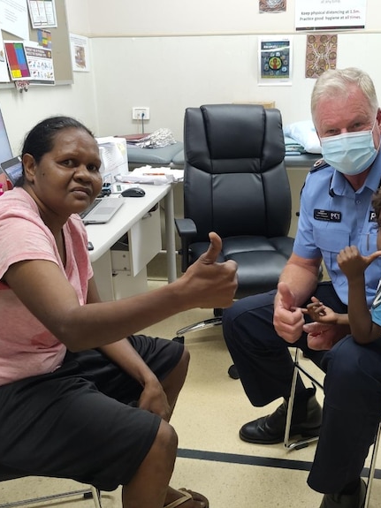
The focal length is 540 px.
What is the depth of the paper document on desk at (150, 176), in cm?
282.4
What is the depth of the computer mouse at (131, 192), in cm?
249.2
